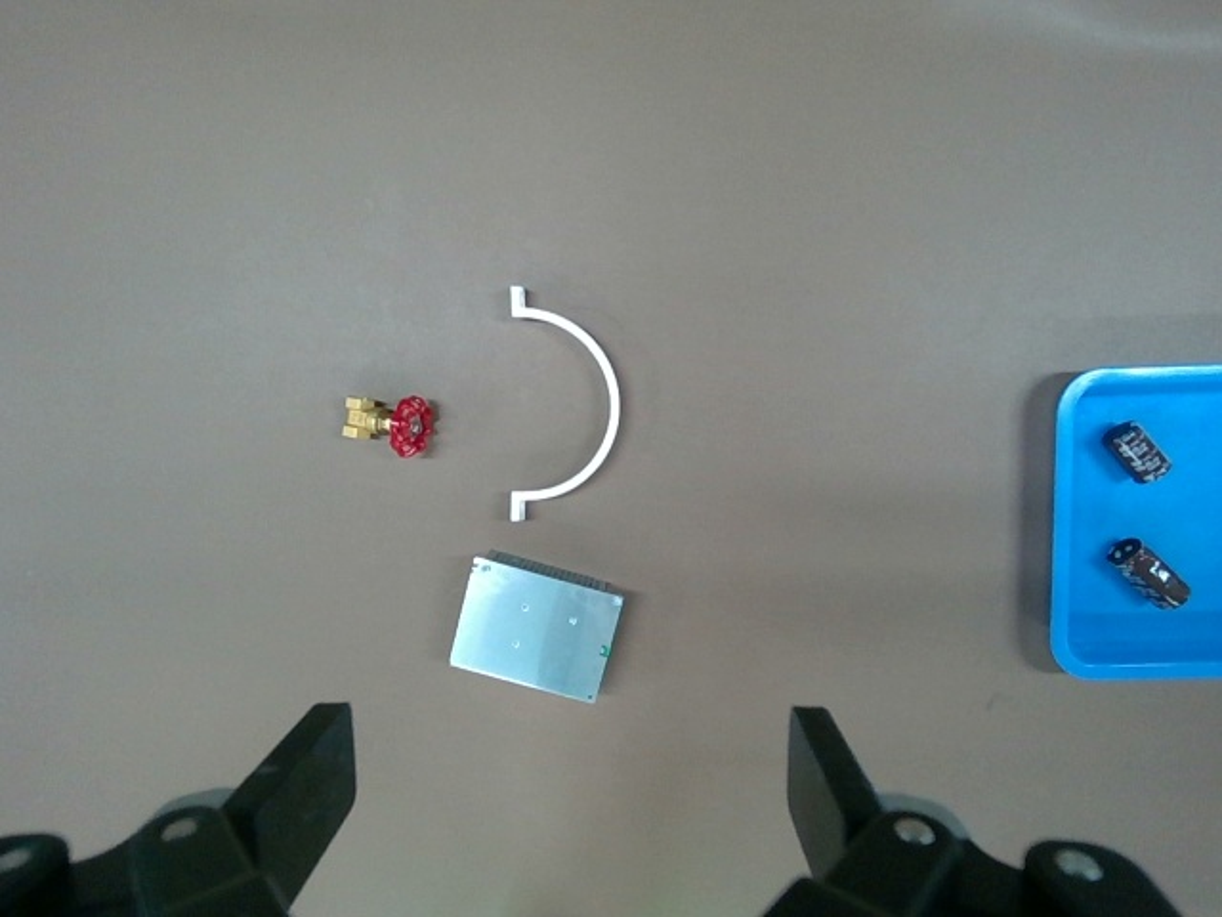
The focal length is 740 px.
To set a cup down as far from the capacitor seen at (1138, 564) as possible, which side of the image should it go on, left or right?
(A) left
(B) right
A
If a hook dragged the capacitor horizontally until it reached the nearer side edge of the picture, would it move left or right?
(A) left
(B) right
B
